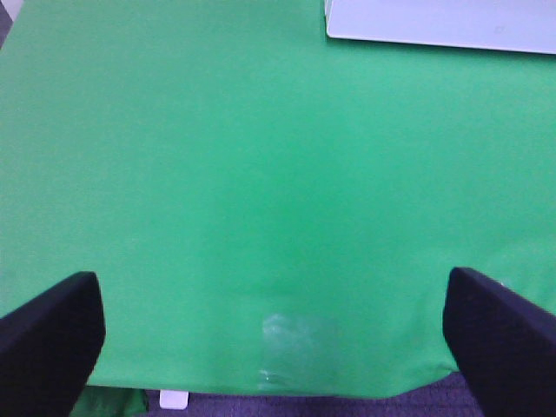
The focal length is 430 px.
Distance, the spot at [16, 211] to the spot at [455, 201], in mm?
394mm
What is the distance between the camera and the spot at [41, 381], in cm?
9.1cm
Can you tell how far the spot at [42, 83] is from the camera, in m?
0.441m
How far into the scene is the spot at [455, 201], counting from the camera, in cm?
39.8cm
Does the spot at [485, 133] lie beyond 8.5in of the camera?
Yes
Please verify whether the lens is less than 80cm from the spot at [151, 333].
Yes
